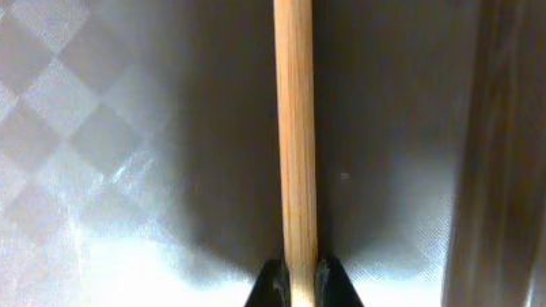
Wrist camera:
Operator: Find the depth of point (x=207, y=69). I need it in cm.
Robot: 9 centimetres.
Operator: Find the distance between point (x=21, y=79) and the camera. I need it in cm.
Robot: 10 centimetres.
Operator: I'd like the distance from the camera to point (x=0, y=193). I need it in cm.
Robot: 11 centimetres.
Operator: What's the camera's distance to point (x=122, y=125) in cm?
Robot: 10 centimetres.
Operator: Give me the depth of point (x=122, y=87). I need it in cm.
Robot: 10 centimetres.
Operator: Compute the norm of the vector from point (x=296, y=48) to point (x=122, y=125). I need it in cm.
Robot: 4 centimetres.
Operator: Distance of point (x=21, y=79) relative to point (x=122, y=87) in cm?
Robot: 2 centimetres.
